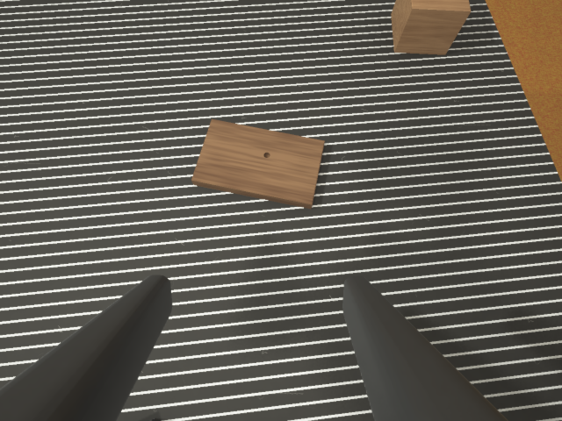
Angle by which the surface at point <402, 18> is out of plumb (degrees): 1 degree
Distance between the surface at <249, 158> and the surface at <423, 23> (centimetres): 17 cm
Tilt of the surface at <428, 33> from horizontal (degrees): 90 degrees
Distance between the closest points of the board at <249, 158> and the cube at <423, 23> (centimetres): 11 cm
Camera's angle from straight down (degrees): 21 degrees
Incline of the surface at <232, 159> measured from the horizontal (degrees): 0 degrees
